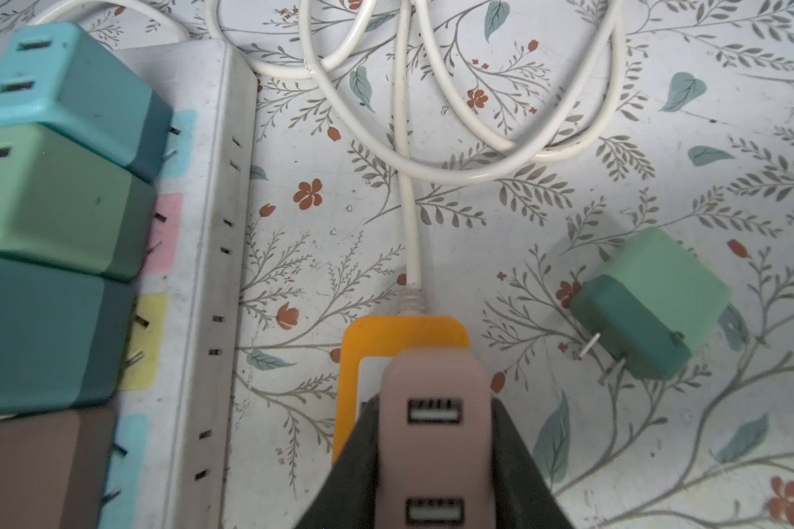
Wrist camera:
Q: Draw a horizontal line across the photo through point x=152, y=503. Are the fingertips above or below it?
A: above
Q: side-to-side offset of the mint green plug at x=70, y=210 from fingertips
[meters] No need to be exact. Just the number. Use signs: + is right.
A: -0.13
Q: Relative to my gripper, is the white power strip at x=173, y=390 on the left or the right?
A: left
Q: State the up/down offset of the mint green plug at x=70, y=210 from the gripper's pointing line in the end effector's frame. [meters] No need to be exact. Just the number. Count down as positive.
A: -0.04
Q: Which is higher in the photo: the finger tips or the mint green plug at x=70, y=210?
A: the mint green plug at x=70, y=210
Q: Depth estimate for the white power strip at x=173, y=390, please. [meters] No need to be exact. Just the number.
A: 0.12
